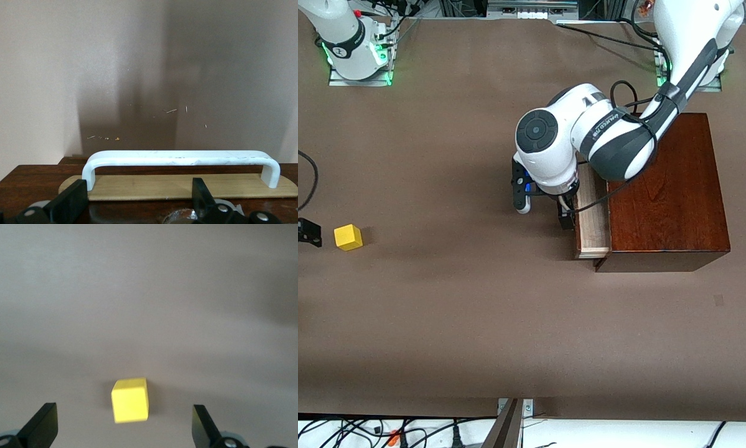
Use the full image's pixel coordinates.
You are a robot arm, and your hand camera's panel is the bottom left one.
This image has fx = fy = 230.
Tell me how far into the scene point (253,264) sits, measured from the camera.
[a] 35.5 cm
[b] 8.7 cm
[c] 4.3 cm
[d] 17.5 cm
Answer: a
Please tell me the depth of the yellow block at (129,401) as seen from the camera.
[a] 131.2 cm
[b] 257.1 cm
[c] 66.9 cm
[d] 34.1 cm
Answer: d
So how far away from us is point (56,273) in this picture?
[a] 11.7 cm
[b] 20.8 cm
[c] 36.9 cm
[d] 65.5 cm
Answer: c
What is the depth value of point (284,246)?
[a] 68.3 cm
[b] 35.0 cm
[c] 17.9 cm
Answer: b
